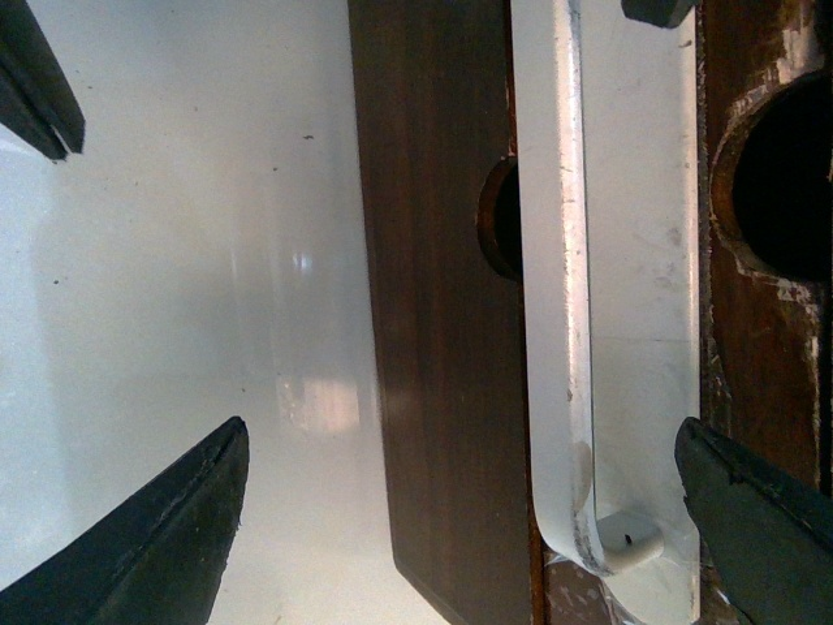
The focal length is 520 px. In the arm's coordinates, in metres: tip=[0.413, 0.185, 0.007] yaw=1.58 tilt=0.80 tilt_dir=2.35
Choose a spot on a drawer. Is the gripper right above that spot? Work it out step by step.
Drawer: at (638, 261)
Spot straight below the gripper: (217, 364)
Offset right in the picture ≈ 0.044 m
Offset up in the picture ≈ 0.037 m
Picture right, in the arm's axes = (cos(yaw), sin(yaw)) = (cos(1.58), sin(1.58)) = (-0.009, 1.000)
Picture up, in the arm's axes = (-sin(yaw), cos(yaw)) = (-1.000, -0.009)
Move = offset right * picture right + offset up * picture up = 0.044 * (-0.009, 1.000) + 0.037 * (-1.000, -0.009) = (-0.037, 0.044) m
New position = tip + move = (0.413, 0.185) + (-0.037, 0.044) = (0.376, 0.229) m
Length of the move = sqrt((-0.037)^2 + 0.044^2) = 0.057 m
Lined up (within 0.02 m)? 0.057 >= 0.02, so no
